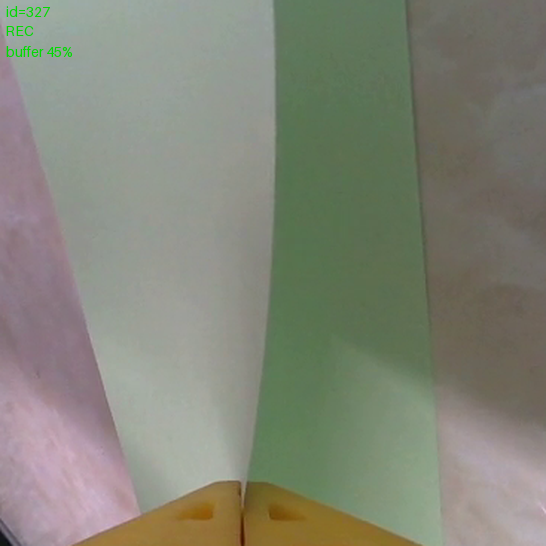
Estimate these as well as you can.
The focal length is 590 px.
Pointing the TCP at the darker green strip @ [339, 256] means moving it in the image up.
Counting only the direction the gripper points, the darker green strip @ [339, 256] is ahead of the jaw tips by 3.1 cm.
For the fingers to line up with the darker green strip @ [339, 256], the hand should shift 1.9 cm to the right.
